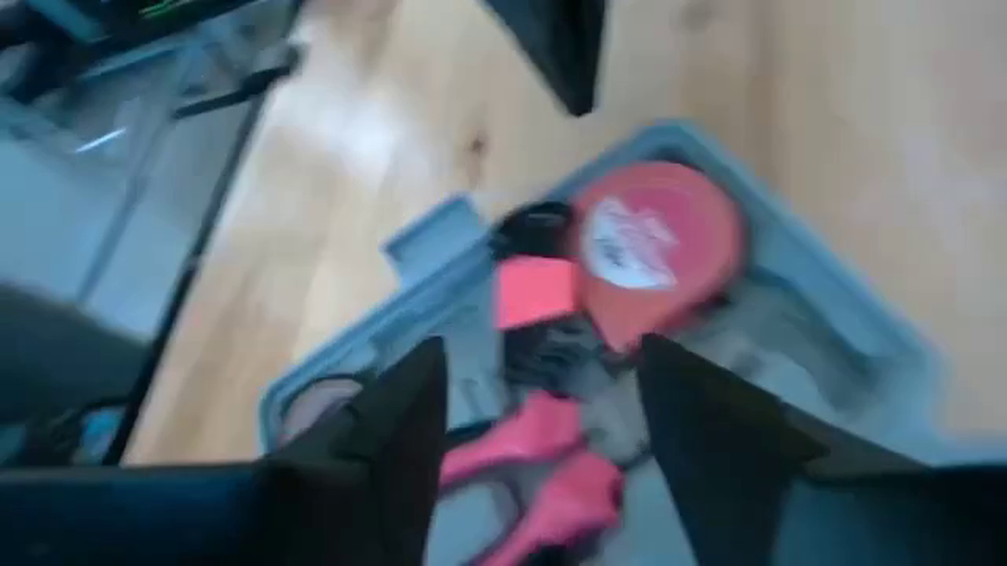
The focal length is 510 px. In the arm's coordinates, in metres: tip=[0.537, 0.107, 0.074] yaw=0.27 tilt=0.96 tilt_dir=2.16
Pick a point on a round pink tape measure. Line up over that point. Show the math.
Round pink tape measure: pixel (655, 242)
Where the gripper would land: (612, 433)
Offset right in the image ~ 0.022 m
Offset up in the image ~ 0.055 m
Image right, in the arm's axes = (cos(yaw), sin(yaw)) = (cos(0.27), sin(0.27)) = (0.964, 0.267)
Image up, in the arm's axes = (-sin(yaw), cos(yaw)) = (-0.267, 0.964)
Move = offset right * image right + offset up * image up = 0.022 * (0.964, 0.267) + 0.055 * (-0.267, 0.964) = (0.007, 0.059) m
New position = tip + move = (0.537, 0.107) + (0.007, 0.059) = (0.544, 0.166) m
Distance to move = sqrt(0.007**2 + 0.059**2) = 0.059 m
Lined up already (within 0.02 m)? 0.059 >= 0.02, so no
